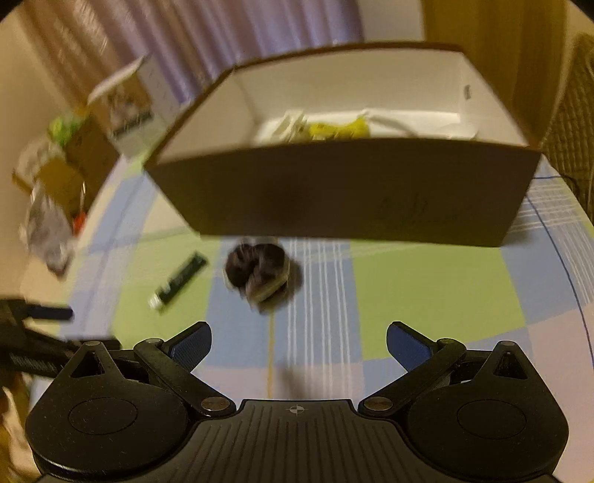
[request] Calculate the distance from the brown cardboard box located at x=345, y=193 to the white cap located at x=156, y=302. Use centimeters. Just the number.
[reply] 22.2
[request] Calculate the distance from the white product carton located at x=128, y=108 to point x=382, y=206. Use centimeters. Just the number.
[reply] 51.5
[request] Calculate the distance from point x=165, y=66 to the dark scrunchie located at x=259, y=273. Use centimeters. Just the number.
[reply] 151.3
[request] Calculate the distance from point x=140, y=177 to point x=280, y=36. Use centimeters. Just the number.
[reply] 119.1
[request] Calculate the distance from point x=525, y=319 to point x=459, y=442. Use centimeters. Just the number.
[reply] 21.2
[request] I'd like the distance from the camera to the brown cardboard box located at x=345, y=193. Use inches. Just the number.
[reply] 8.3
